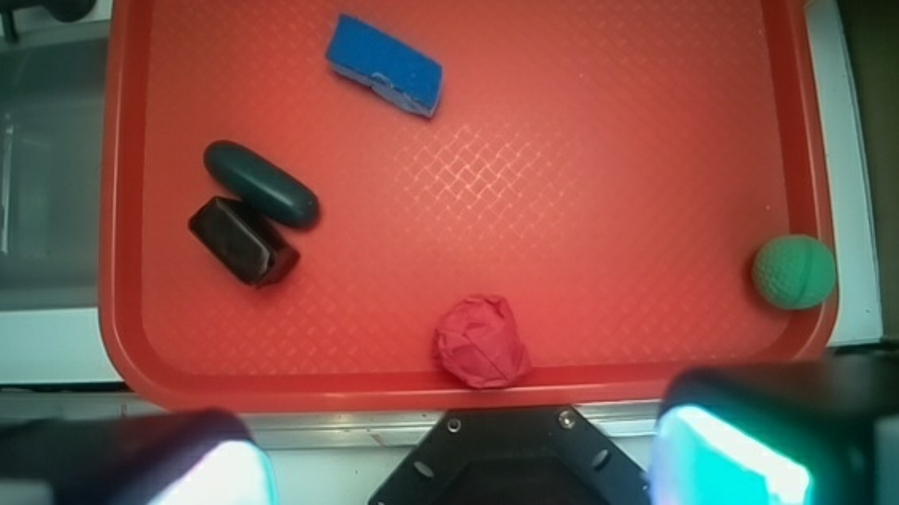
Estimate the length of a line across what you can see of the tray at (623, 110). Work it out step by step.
True size: about 41.2 cm
Edges: (104, 162), (819, 133)
Apparent size = sqrt((819 - 104)^2 + (162 - 133)^2) = 716 px
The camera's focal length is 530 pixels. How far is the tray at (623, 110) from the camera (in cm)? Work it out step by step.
Distance = focal length * true size / apparent size = 530 * 41.2 / 716 = 30.5 cm
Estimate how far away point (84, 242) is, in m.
0.30
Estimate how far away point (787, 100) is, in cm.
30.6
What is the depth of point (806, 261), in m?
0.28
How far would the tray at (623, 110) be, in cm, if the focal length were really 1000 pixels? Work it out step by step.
Distance = focal length * true size / apparent size = 1000 * 41.2 / 716 = 57.5 cm
